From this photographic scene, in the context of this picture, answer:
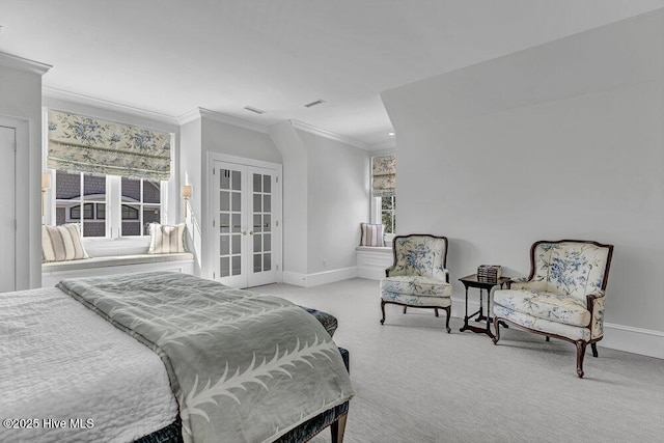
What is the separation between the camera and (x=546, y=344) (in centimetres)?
311

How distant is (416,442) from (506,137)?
329 centimetres

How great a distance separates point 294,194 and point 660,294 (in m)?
4.74

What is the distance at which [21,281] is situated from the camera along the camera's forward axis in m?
3.36

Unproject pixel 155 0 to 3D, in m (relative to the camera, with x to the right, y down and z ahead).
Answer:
(-1.25, -1.57, 2.39)

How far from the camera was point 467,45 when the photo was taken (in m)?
2.96

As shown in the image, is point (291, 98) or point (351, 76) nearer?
point (351, 76)

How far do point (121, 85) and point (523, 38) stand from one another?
4.17 meters

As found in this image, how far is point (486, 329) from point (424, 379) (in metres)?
1.32

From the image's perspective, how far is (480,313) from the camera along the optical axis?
3684mm

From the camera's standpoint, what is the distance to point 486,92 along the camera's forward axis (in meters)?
3.67

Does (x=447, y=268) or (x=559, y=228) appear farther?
(x=447, y=268)

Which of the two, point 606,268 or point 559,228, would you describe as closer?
point 606,268

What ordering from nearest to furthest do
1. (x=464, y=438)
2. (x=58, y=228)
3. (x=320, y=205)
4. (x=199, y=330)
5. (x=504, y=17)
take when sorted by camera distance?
(x=199, y=330) → (x=464, y=438) → (x=504, y=17) → (x=58, y=228) → (x=320, y=205)

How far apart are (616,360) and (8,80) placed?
6.06 meters

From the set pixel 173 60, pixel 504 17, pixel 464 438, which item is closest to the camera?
pixel 464 438

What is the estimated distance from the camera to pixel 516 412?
2.01 meters

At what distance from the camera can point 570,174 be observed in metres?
3.37

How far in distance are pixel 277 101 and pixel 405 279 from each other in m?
2.81

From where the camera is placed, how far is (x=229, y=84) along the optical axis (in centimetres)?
389

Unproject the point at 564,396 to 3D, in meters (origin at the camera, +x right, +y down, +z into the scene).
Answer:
(1.52, 1.15, 2.20)

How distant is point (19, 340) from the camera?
1.26 m

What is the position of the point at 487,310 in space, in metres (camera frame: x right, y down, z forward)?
(1.73, 0.99, 3.74)
